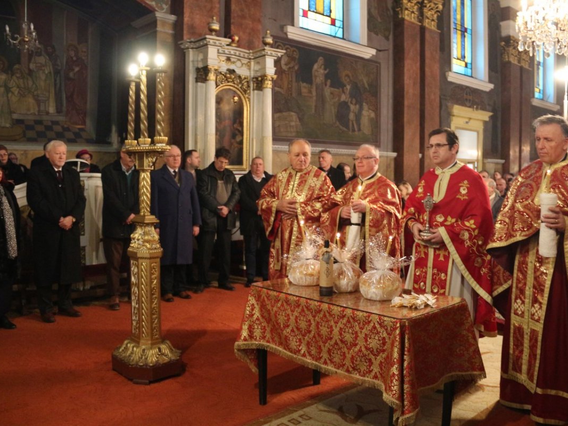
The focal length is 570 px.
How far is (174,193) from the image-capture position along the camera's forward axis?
664 cm

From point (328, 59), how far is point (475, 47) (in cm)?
655

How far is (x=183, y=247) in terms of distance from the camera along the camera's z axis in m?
6.64

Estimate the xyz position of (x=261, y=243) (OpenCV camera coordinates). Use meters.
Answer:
(-0.30, 0.42, 7.69)

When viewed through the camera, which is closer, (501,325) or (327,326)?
(327,326)

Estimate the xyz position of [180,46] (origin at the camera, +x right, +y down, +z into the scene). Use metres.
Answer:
(-1.68, -2.69, 9.19)

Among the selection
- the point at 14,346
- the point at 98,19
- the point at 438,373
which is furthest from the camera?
the point at 98,19

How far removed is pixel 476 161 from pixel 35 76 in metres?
11.9

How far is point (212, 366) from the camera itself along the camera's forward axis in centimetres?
437

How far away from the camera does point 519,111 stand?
17.4 meters

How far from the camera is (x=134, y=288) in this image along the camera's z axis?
13.7ft

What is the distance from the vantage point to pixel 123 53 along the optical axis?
1035cm

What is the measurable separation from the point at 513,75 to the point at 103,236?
14.7 metres

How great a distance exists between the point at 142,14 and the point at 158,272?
6646 millimetres

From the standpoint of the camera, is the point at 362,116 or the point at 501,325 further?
the point at 362,116

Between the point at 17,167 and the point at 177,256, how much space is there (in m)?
3.33

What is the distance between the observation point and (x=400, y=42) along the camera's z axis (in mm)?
13242

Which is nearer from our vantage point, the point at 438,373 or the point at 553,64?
the point at 438,373

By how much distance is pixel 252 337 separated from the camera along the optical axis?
356 centimetres

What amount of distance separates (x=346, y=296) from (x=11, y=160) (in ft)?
22.9

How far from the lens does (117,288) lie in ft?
20.5

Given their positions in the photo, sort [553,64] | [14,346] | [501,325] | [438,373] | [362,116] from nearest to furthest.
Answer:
[438,373] → [14,346] → [501,325] → [362,116] → [553,64]

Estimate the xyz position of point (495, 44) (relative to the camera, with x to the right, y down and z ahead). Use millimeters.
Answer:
(6351, -5050, 16912)
